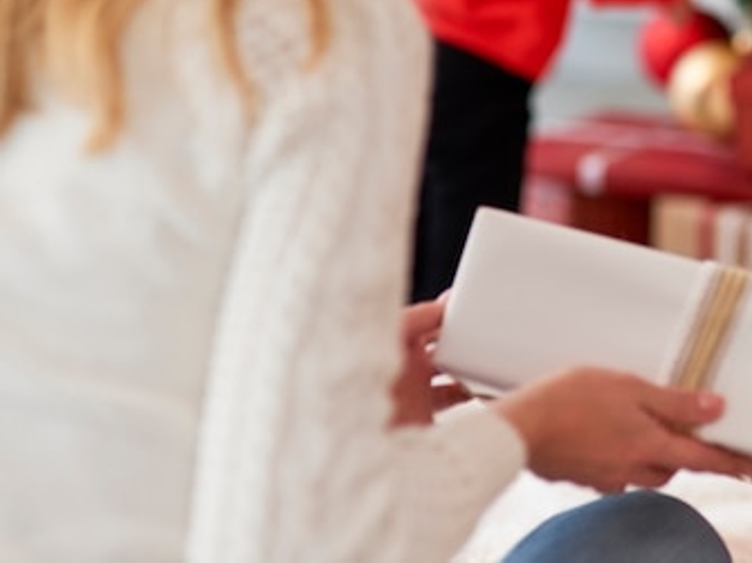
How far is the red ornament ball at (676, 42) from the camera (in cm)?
583.4
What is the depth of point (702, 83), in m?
5.486
